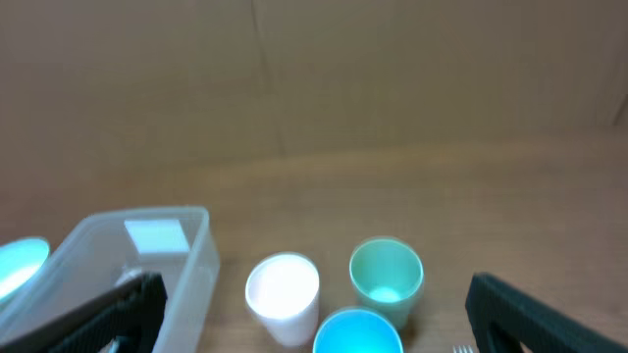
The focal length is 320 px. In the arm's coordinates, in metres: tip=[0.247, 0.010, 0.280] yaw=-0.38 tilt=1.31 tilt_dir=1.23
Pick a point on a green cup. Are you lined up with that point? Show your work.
Green cup: pixel (385, 264)
Where the gripper would land if lowered vertically: below the image
Error right in the image ≈ 0.057 m
Error up in the image ≈ 0.175 m
Image right, in the arm's axes = (cos(yaw), sin(yaw)) = (cos(-0.38), sin(-0.38)) = (0.929, -0.371)
Image up, in the arm's axes = (-sin(yaw), cos(yaw)) = (0.371, 0.929)
Move = error right × image right + error up × image up = 0.057 × (0.929, -0.371) + 0.175 × (0.371, 0.929) = (0.118, 0.141) m
Goal = tip + move = (0.247, 0.010) + (0.118, 0.141) = (0.365, 0.151) m
Distance to move = √(0.118² + 0.141²) = 0.184 m
Lined up (within 0.02 m)? 0.184 ≥ 0.02, so no
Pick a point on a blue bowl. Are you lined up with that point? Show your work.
Blue bowl: pixel (356, 331)
Where the gripper would land if lowered vertically: below the image
Error right in the image ≈ 0.017 m
Error up in the image ≈ 0.092 m
Image right, in the arm's axes = (cos(yaw), sin(yaw)) = (cos(-0.38), sin(-0.38)) = (0.929, -0.371)
Image up, in the arm's axes = (-sin(yaw), cos(yaw)) = (0.371, 0.929)
Move = error right × image right + error up × image up = 0.017 × (0.929, -0.371) + 0.092 × (0.371, 0.929) = (0.050, 0.079) m
Goal = tip + move = (0.247, 0.010) + (0.050, 0.079) = (0.297, 0.089) m
Distance to move = √(0.050² + 0.079²) = 0.093 m
Lined up (within 0.02 m)? 0.093 ≥ 0.02, so no
